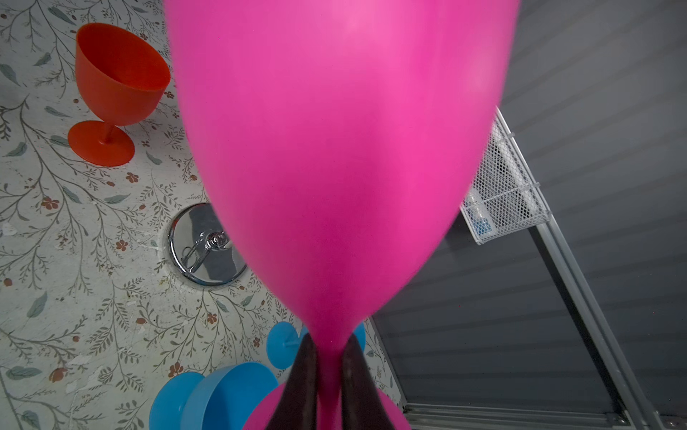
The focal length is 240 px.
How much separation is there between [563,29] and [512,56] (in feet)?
0.234

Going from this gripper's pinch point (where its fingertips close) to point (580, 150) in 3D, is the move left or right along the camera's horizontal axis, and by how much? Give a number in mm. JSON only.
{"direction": "right", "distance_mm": 441}

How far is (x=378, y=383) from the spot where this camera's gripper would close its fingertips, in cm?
64.4

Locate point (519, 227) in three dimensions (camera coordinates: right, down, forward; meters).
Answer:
(0.314, 0.027, 0.399)

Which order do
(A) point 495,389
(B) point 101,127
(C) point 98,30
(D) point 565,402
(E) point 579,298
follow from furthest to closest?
(A) point 495,389, (D) point 565,402, (E) point 579,298, (B) point 101,127, (C) point 98,30

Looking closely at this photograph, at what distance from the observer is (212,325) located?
386 mm

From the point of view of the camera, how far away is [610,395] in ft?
1.459

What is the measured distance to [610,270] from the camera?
42.3cm

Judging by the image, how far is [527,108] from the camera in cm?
45.6

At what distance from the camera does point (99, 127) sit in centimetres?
37.4

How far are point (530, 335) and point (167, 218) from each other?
73.5 cm

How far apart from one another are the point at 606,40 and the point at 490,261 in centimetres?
39.8

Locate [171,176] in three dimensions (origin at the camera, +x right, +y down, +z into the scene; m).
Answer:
(-0.283, -0.055, 0.430)

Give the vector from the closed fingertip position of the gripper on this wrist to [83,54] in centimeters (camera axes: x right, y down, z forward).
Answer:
(-25.0, -19.8, 14.9)

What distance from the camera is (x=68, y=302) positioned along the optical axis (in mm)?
286

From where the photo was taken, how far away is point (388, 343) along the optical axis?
0.706 m

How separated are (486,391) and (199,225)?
2.365ft

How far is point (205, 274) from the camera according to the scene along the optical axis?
393mm

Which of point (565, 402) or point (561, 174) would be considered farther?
point (565, 402)

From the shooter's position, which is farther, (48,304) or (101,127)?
(101,127)

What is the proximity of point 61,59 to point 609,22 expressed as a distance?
86.5 cm

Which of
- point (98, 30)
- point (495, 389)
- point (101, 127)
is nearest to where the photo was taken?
point (98, 30)

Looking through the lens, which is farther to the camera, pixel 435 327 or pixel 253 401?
pixel 435 327

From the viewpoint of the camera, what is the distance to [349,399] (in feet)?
0.208

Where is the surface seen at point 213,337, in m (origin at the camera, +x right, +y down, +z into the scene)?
(-0.186, 0.190, 0.382)

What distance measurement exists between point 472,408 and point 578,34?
2.477 ft

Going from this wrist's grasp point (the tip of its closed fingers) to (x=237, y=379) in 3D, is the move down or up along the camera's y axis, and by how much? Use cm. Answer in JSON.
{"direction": "down", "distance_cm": 13.2}
